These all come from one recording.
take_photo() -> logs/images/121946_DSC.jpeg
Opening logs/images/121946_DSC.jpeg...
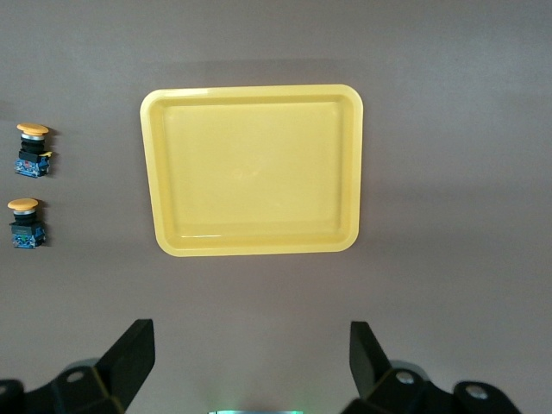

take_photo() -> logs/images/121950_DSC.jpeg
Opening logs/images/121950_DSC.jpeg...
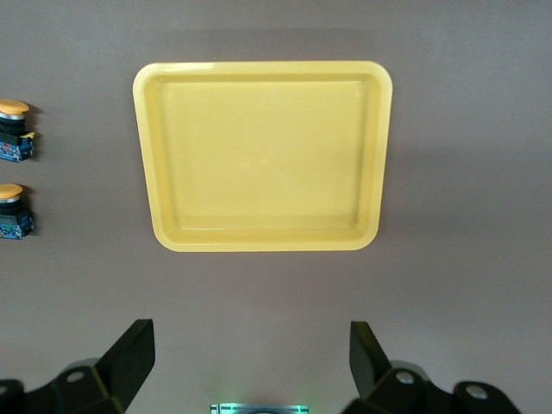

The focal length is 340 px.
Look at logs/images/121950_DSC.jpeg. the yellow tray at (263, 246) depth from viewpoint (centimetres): 50.4
